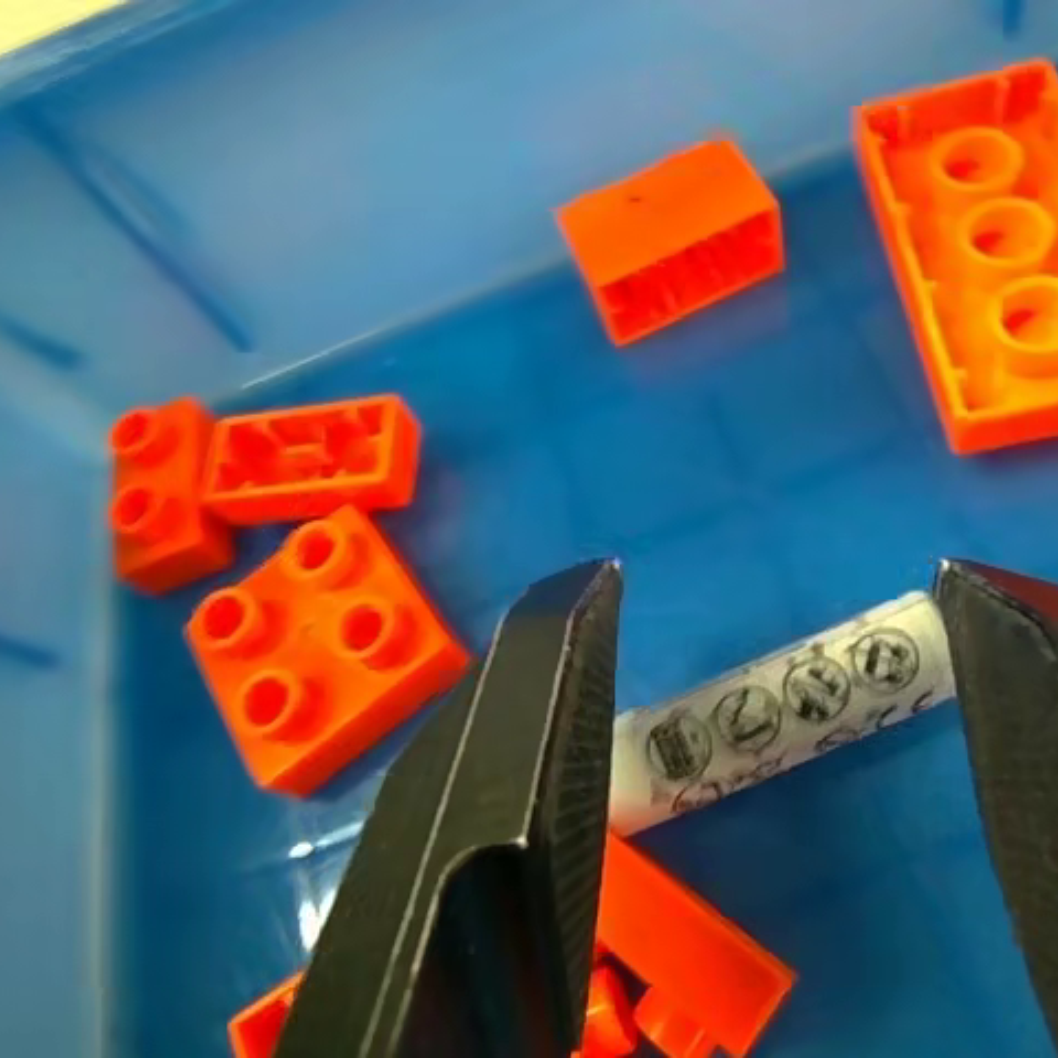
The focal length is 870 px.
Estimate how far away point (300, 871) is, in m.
0.129
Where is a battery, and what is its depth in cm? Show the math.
Location: (794, 704)
Opposite edges: (751, 663), (795, 766)
Size in the image = √((795 − 751)² + (766 − 663)²) = 112 px
True size ≈ 1.5 cm
Depth = focal length × true size / size in the image = 870 × 1.5 / 112 = 11.7 cm
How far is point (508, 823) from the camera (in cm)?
6.0
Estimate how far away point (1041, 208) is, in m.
0.135
